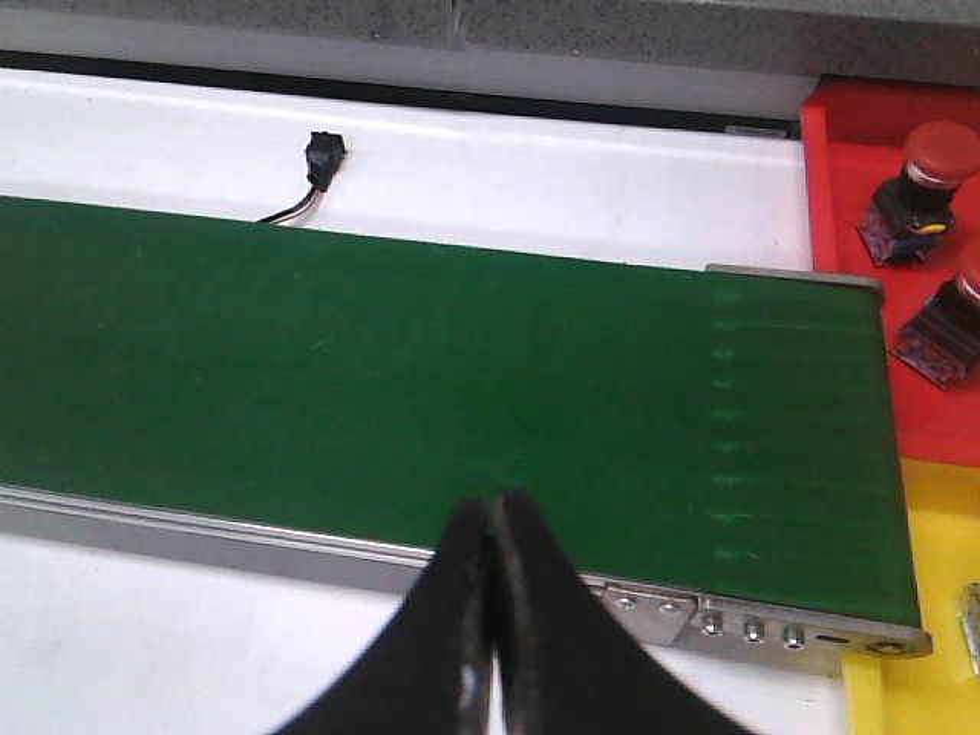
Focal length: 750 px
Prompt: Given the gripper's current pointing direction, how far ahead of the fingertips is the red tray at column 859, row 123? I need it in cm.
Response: Only counting the approach direction, the red tray at column 859, row 123 is forward of the fingertip plane by 38.7 cm.

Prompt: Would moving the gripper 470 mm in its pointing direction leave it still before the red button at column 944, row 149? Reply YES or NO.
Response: NO

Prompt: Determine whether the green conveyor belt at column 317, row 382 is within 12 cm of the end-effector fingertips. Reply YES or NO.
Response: NO

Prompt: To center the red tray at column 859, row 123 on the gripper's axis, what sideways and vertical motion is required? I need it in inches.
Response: The alignment correction needed for the red tray at column 859, row 123 in the gripper's own frame is 8.8 in to the right and 1.5 in up.

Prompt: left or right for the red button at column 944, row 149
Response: In the photo, the red button at column 944, row 149 is found to the right of the gripper.

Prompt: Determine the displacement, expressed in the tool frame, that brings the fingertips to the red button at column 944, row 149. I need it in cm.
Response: The fingertips will meet the red button at column 944, row 149 after a gripper-frame move of 21.7 cm to the right, 3.3 cm up and 28.3 cm forward.

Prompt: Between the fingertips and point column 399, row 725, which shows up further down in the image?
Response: Point column 399, row 725 is further down in the image.

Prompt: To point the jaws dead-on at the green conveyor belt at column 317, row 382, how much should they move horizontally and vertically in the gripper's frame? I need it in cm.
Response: To line the gripper up with the green conveyor belt at column 317, row 382 in its own frame, it should move 7.6 cm to the left and 5.6 cm down.

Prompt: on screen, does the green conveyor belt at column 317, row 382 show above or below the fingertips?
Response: The green conveyor belt at column 317, row 382 appears above the fingertips in the frame.

